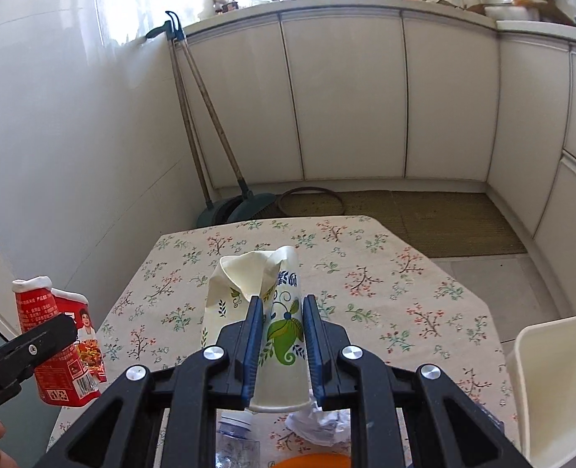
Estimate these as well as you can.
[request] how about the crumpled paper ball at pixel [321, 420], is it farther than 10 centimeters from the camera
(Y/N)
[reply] Y
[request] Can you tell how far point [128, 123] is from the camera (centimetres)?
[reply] around 57.4 centimeters
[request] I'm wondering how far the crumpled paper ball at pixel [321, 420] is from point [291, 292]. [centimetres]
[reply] around 13.7 centimeters
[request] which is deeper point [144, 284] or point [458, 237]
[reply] point [458, 237]
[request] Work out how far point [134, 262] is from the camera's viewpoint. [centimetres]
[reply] around 61.5 centimeters
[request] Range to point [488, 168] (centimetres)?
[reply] around 82.8 centimeters
